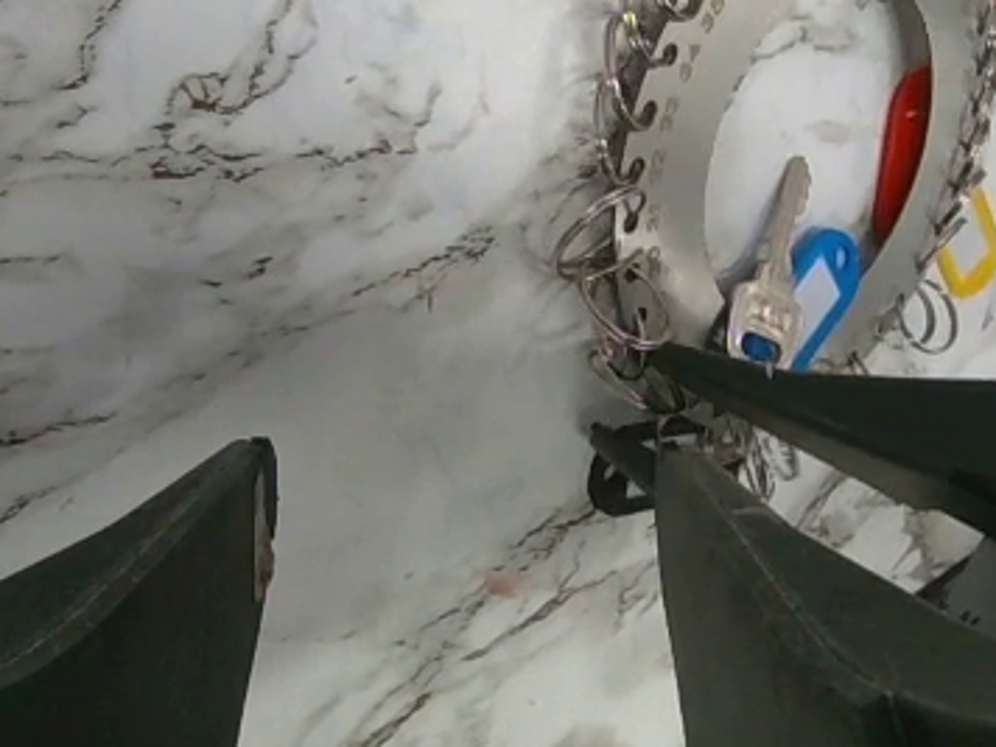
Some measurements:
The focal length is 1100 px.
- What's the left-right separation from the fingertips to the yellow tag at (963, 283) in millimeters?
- 153 mm right
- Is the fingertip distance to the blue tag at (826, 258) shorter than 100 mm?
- no
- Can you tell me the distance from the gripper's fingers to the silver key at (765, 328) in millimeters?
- around 130 mm
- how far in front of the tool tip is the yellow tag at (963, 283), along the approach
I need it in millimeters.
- around 155 mm
